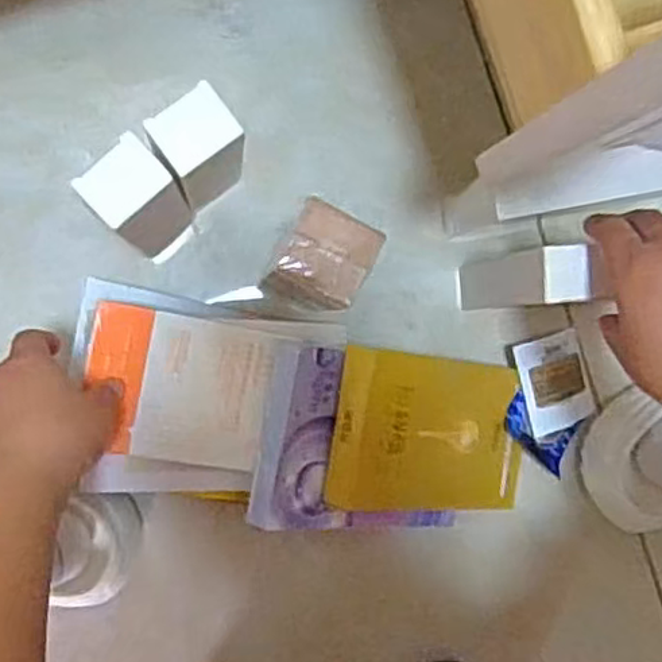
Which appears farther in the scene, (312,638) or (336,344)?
(312,638)

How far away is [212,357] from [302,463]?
0.09 metres

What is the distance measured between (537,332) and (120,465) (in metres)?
0.33

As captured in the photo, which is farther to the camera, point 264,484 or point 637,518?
point 637,518

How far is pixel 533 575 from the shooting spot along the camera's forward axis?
689 mm

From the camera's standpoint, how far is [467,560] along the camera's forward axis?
661mm

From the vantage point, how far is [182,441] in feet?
1.78

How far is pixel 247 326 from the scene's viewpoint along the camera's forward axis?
0.54 metres

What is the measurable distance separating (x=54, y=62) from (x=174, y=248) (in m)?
0.16

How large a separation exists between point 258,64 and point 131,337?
23.7 cm

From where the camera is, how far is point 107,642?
24.18 inches

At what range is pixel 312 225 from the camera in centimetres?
49.6

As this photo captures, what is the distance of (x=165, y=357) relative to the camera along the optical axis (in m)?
0.53

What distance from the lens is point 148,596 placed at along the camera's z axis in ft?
2.04

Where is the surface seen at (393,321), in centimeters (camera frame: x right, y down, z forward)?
(4.8, -0.7, 65.1)

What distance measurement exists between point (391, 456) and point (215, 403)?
0.403ft

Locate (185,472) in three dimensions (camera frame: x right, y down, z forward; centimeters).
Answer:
(-9.5, 9.3, 55.1)

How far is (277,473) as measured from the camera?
53.5cm

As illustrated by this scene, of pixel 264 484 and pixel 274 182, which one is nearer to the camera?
pixel 264 484

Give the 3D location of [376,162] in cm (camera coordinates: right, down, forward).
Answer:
(3.5, -12.7, 64.5)

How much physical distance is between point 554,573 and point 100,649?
0.36 metres
